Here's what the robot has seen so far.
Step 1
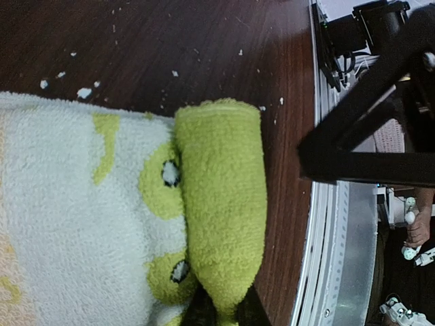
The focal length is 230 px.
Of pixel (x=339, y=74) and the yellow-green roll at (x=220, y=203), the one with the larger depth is pixel (x=339, y=74).
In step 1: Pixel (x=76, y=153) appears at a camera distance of 5.3 cm.
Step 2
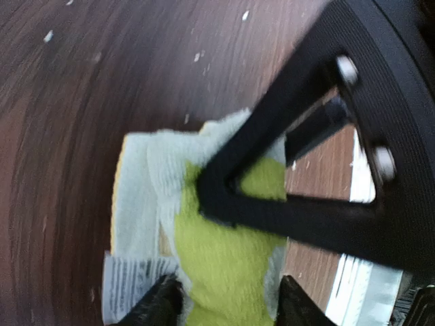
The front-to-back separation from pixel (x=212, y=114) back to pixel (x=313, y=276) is 5.8 cm.
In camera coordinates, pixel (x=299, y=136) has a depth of 9.1 cm.
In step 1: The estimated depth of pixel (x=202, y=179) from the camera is 7.1 cm.
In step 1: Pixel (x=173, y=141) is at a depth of 7.4 cm.
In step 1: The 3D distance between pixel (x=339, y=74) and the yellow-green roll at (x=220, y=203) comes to 37.6 cm.
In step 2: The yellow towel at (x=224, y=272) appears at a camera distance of 7.3 cm.
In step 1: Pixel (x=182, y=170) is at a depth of 7.4 cm.
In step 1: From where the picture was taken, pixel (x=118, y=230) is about 6.2 cm away.
